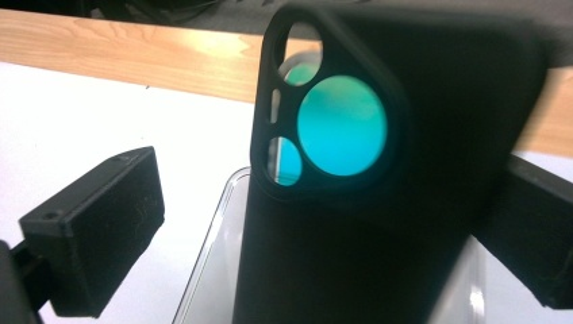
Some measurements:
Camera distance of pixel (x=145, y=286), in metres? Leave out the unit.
0.184
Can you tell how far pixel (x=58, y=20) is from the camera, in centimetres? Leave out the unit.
38.8
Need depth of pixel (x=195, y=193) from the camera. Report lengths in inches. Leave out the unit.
8.2
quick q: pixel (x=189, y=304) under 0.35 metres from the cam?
yes
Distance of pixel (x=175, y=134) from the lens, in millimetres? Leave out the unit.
238
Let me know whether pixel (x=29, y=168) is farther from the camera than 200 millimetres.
yes
